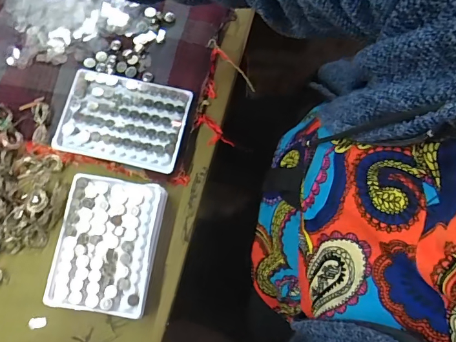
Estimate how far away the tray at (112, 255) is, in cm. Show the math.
Edge pixels: (119, 179), (91, 311)
Real size ~ 13.6 cm
Size in the image = sqrt((119 - 91)**2 + (311 - 179)**2) = 135 px
Focal length ~ 380 px
Depth = focal length * real size / size in the image = 380 * 13.6 / 135 = 38.3 cm
